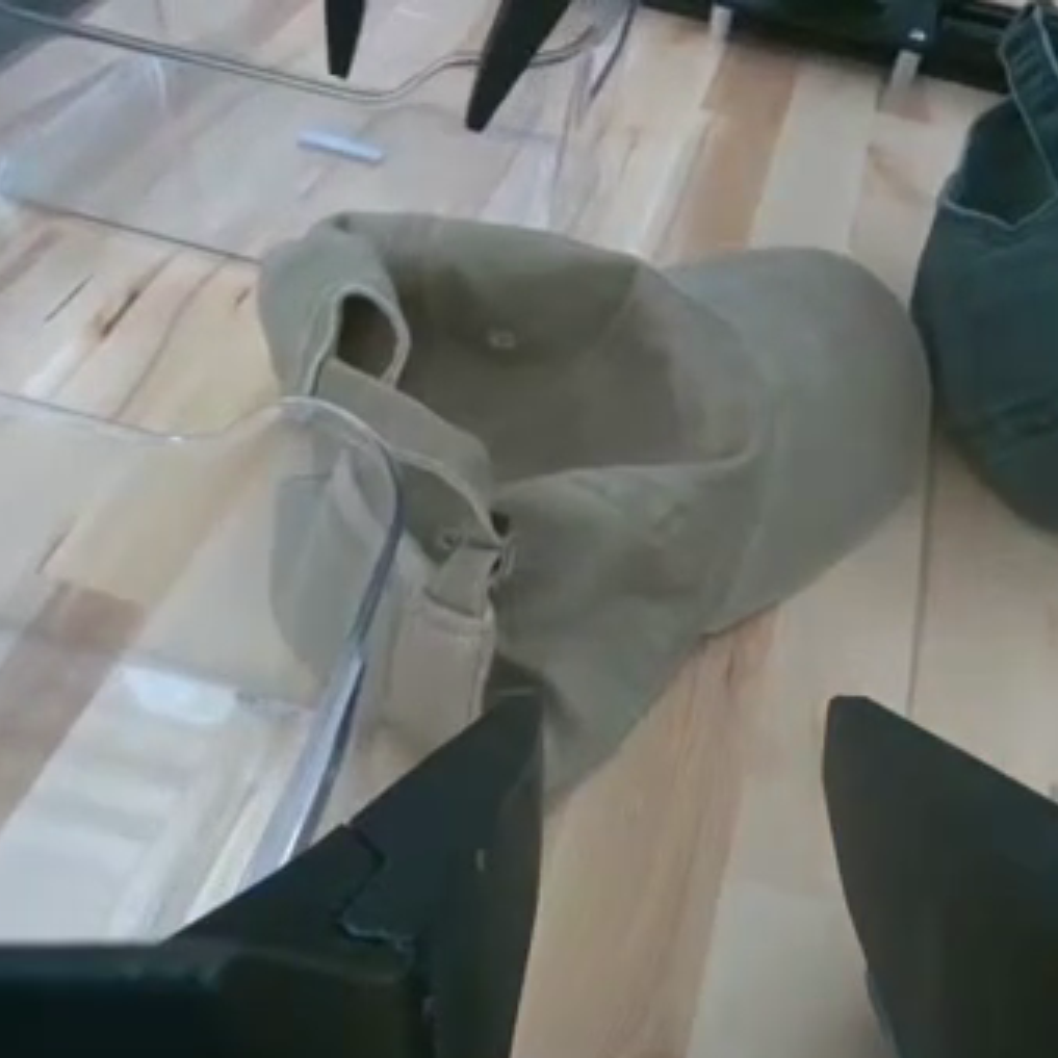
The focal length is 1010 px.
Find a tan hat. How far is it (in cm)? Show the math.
Pixel: (650, 422)
Opposite edges: (557, 788), (603, 250)
Span in the image = √((603 - 557)² + (788 - 250)²) = 540 px
Real span ≈ 16.8 cm
Distance from the camera = focal length · real span / span in the image = 1010 · 16.8 / 540 = 31.4 cm
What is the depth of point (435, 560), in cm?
23.9
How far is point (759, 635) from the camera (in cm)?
32.0
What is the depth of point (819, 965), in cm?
25.7
